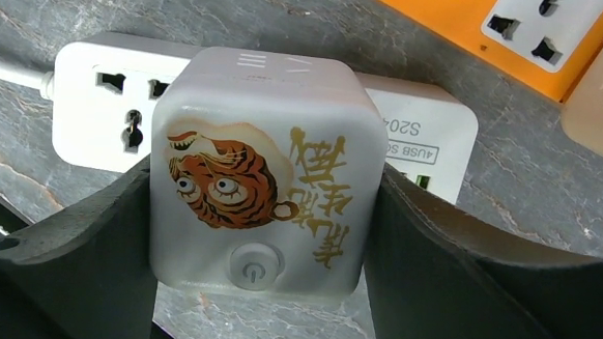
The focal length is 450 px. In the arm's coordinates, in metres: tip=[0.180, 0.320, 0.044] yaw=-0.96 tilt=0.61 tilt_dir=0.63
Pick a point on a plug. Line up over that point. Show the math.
Plug: at (266, 160)
Going straight down, the gripper lands at: (262, 158)
Gap right in the image ≈ 0.002 m
Gap up in the image ≈ 0.017 m
Image right, in the arm's axes = (cos(yaw), sin(yaw)) = (cos(-0.96), sin(-0.96)) = (0.574, -0.819)
Image up, in the arm's axes = (-sin(yaw), cos(yaw)) = (0.819, 0.574)
Move = gap right × image right + gap up × image up = 0.002 × (0.574, -0.819) + 0.017 × (0.819, 0.574) = (0.015, 0.008) m
Goal = tip + move = (0.180, 0.320) + (0.015, 0.008) = (0.195, 0.328) m
Length of the move = √(0.015² + 0.008²) = 0.017 m
Lined up before moving (within 0.02 m)? 0.017 < 0.02, so yes
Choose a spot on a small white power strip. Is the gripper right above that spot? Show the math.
Small white power strip: at (117, 68)
Going straight down, the gripper lands at: (262, 158)
Gap right in the image ≈ -0.053 m
Gap up in the image ≈ 0.027 m
Image right, in the arm's axes = (cos(yaw), sin(yaw)) = (cos(-0.96), sin(-0.96)) = (0.574, -0.819)
Image up, in the arm's axes = (-sin(yaw), cos(yaw)) = (0.819, 0.574)
Move = gap right × image right + gap up × image up = -0.053 × (0.574, -0.819) + 0.027 × (0.819, 0.574) = (-0.008, 0.059) m
Goal = tip + move = (0.180, 0.320) + (-0.008, 0.059) = (0.172, 0.379) m
Length of the move = √((-0.008)² + 0.059²) = 0.060 m
Lined up (within 0.02 m)? 0.060 ≥ 0.02, so no
